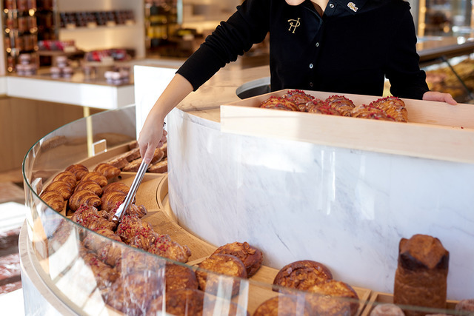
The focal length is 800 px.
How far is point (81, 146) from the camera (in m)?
2.627
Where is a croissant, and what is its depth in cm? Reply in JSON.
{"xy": [84, 200], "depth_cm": 221.1}
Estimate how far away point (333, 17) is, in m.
2.051
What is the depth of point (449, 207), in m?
1.712
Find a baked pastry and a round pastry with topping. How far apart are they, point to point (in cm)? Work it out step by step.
Baked pastry: at (301, 275), depth ≈ 178.4 cm
Round pastry with topping: at (244, 255), depth ≈ 186.6 cm
Gap across the image ≈ 13.2 cm
Depth gap = 186.6 - 178.4 = 8.2 cm
Straight-line distance = √(gap across the image² + depth gap²) = √(13.2² + 8.2²) = 15.5 cm
